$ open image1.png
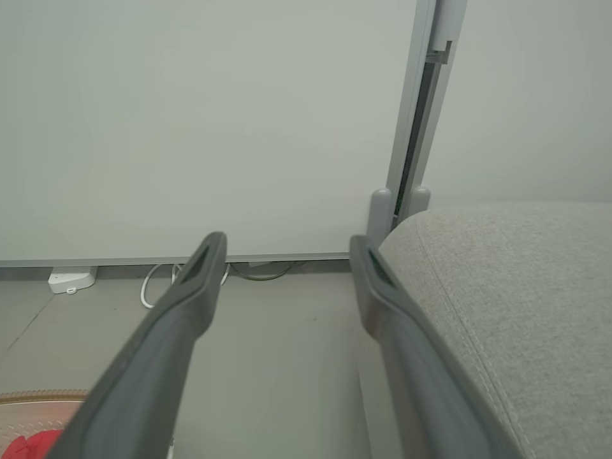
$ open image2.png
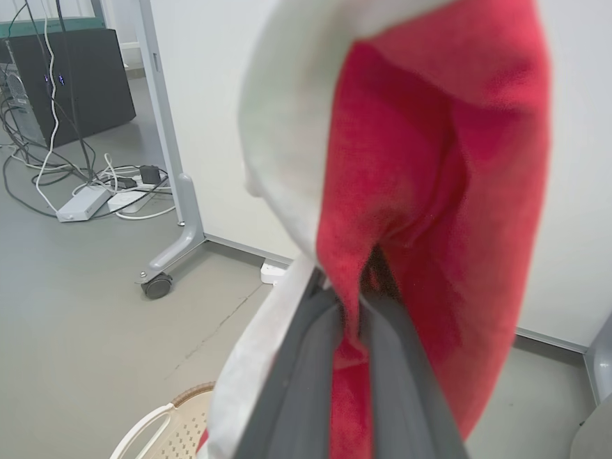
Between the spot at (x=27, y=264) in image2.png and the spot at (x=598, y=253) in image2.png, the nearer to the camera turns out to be the spot at (x=598, y=253) in image2.png.
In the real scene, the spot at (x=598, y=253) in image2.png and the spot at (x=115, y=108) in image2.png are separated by 83 inches, point to point.
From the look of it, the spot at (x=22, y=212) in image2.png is 47 inches from the camera.
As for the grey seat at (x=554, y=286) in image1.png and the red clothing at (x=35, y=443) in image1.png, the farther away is the red clothing.
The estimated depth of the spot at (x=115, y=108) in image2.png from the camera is 73 inches.
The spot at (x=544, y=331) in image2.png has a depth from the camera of 24 inches.
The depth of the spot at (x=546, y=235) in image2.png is 20 inches.
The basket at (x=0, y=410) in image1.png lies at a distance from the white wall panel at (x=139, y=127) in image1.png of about 17 inches.
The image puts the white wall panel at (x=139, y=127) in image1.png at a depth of 20 inches.
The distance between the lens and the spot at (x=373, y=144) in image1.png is 22 inches.
